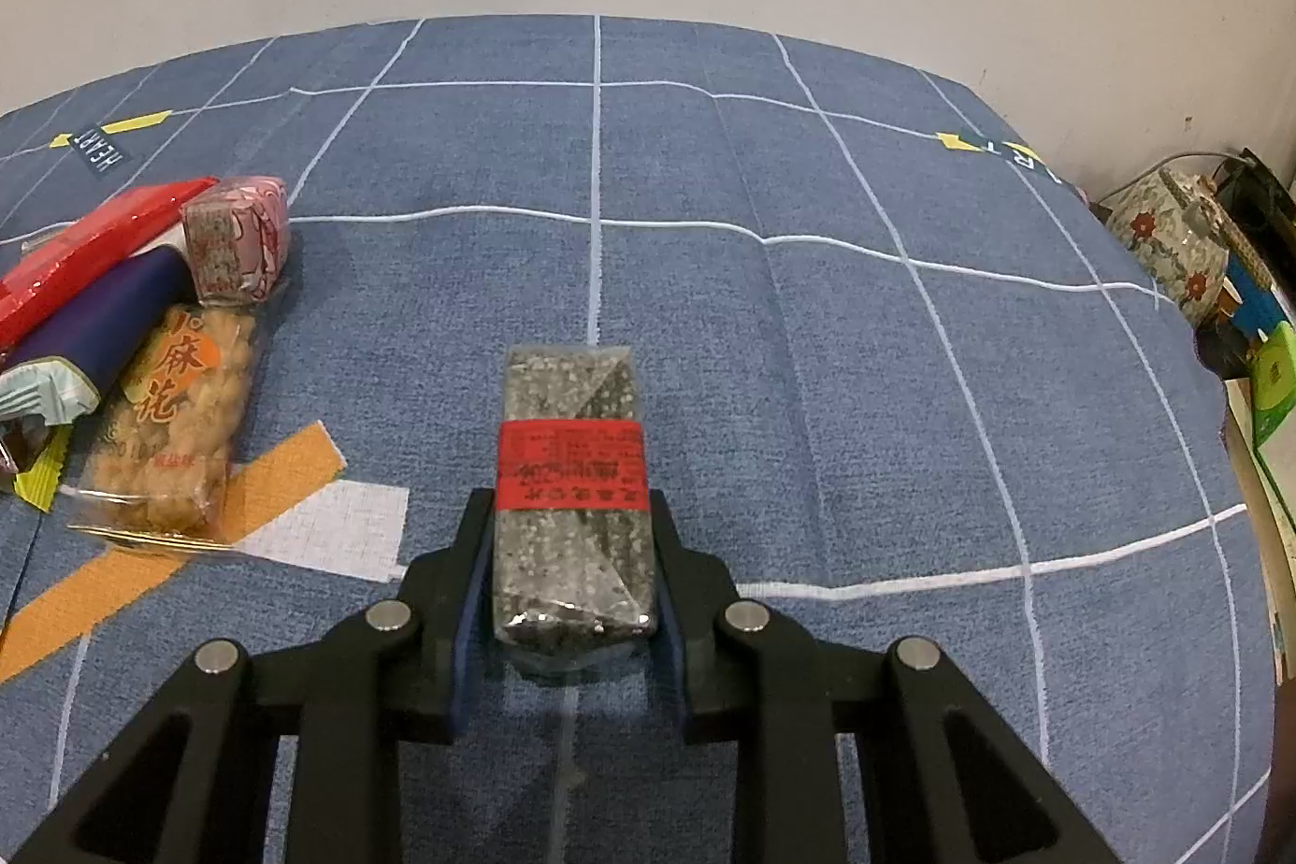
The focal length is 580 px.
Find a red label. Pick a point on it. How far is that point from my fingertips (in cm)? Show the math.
Where the fingertips would meet: pixel (567, 511), depth ≈ 12.9 cm
Red label: pixel (554, 461), depth ≈ 10.0 cm
Forward = object depth - fingertip depth = 10.0 - 12.9 = -2.9 cm
Right of the fingertips ≈ -0.3 cm
Down from the fingertips ≈ -1.8 cm
Distance = √(forward² + right² + down²) = √((-2.9)² + (-0.3)² + (-1.8)²) = 3.4 cm
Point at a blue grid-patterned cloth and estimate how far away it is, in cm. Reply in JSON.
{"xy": [923, 402], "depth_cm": 14.9}
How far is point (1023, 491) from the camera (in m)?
0.13
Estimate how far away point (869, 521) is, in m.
0.13
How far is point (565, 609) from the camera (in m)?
0.08
